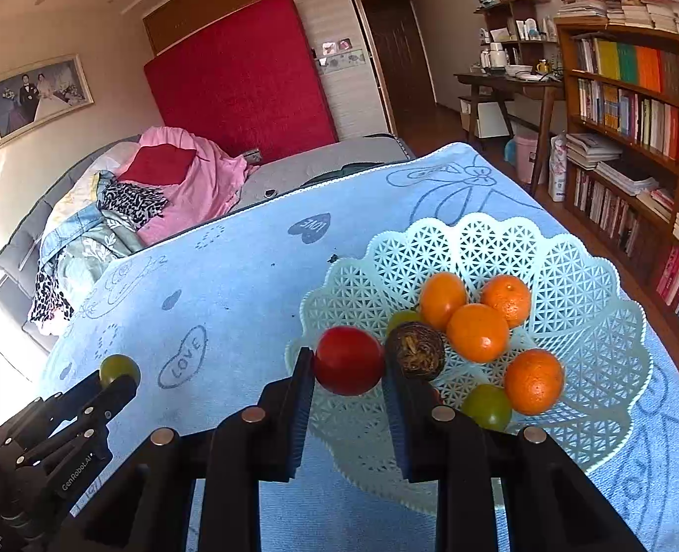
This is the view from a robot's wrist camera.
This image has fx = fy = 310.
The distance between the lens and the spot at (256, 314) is 30.1 cm.
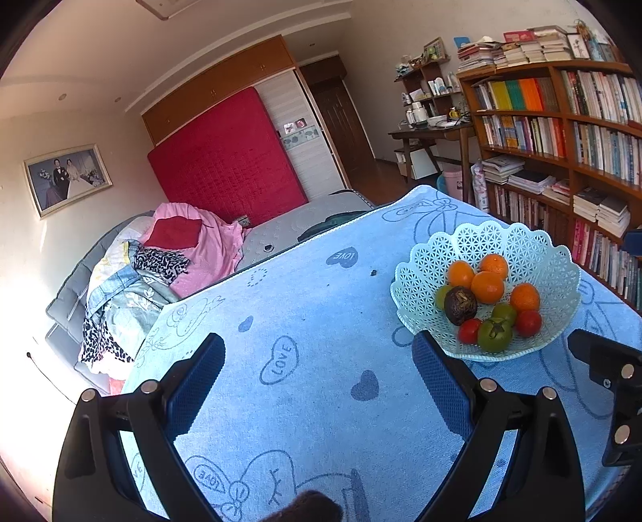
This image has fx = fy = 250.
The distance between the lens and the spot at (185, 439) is 22.9 cm.
